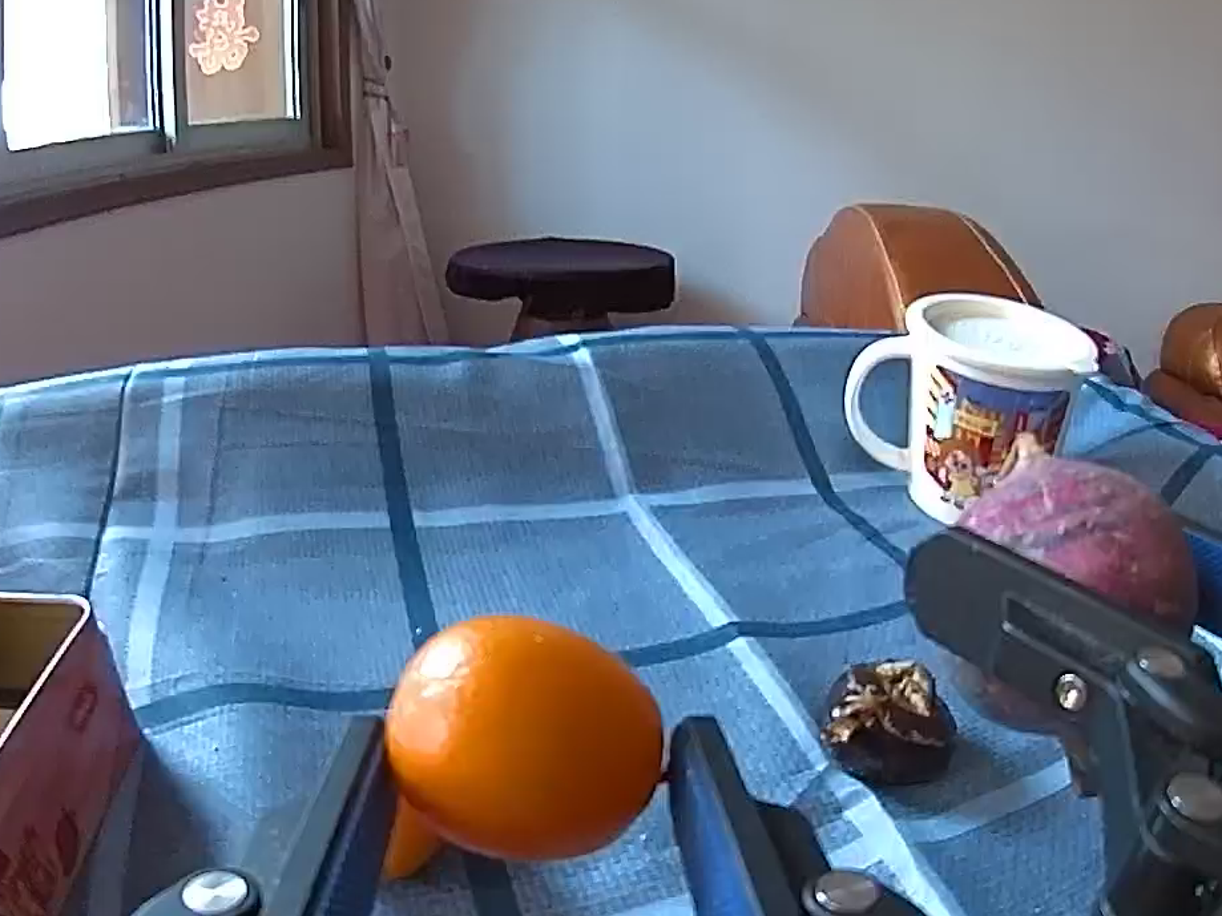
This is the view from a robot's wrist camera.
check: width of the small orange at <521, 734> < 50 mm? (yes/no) yes
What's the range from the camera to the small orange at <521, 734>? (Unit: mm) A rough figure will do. The small orange at <521, 734> sits about 101 mm away.
